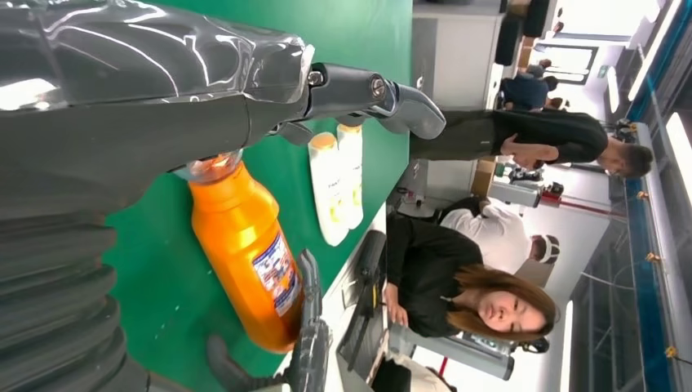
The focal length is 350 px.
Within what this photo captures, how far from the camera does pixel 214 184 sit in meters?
0.264

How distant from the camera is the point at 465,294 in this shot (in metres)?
1.021

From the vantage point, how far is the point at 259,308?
32.8 centimetres
